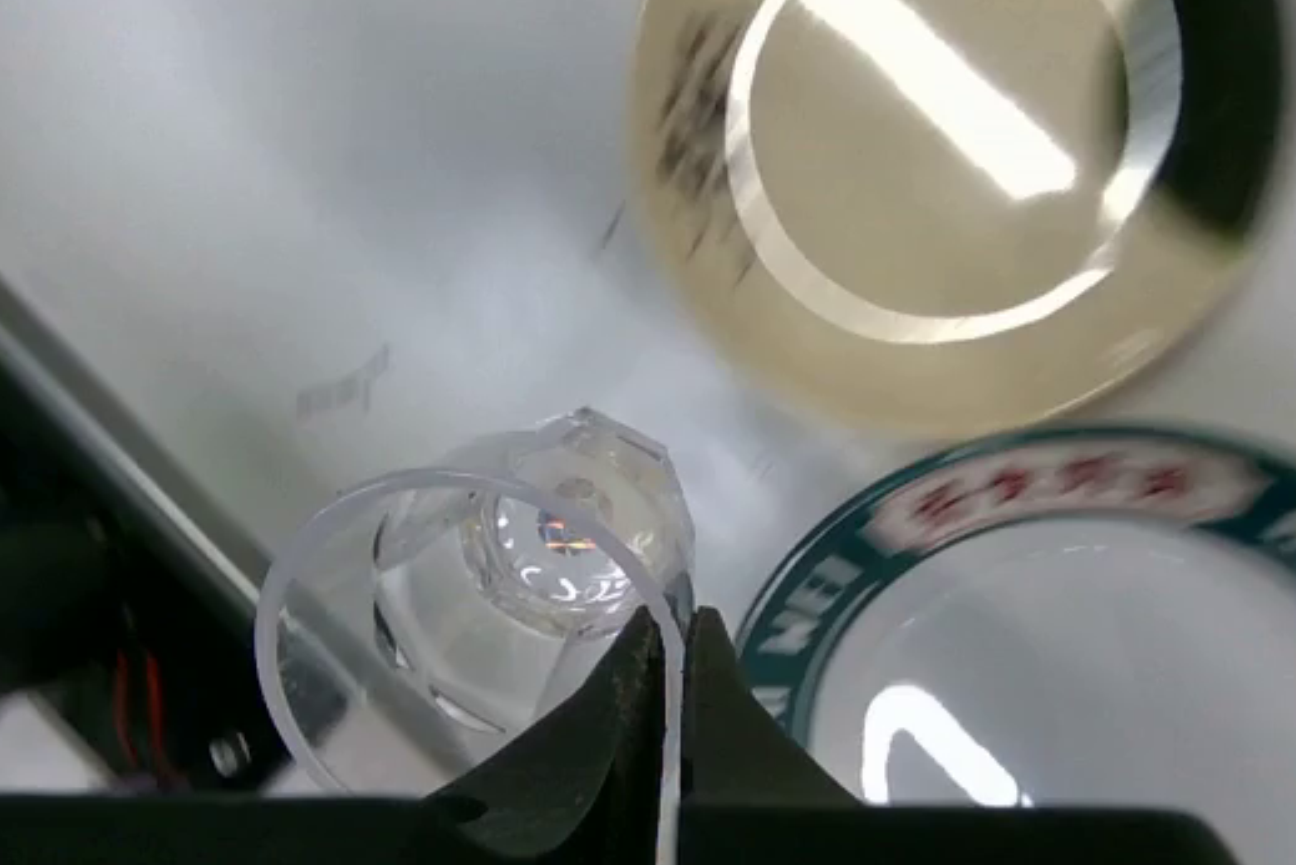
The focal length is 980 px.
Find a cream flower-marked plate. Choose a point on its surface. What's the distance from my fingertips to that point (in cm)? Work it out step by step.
Where the fingertips would meet: pixel (679, 627), depth ≈ 14.9 cm
Cream flower-marked plate: pixel (953, 148), depth ≈ 23.4 cm
Ahead = object depth - fingertip depth = 23.4 - 14.9 = 8.5 cm
Right of the fingertips ≈ 6.2 cm
Down from the fingertips ≈ -10.4 cm
Distance = sqrt(ahead^2 + right^2 + down^2) = sqrt(8.5^2 + 6.2^2 + (-10.4)^2) = 14.8 cm
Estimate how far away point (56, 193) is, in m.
0.323
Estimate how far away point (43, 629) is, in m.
0.305
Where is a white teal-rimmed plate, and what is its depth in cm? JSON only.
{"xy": [1097, 614], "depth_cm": 25.2}
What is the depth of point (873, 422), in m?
0.246
